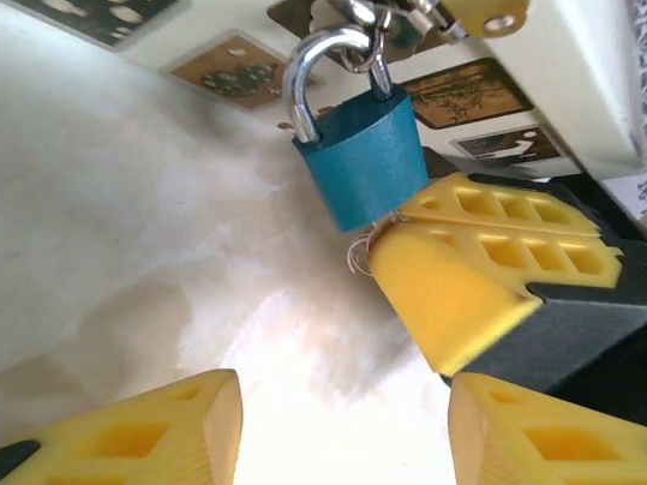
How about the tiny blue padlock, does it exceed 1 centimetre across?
yes

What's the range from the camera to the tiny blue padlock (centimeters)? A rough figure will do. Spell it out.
nine centimetres

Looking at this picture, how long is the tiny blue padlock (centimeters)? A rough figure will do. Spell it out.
four centimetres

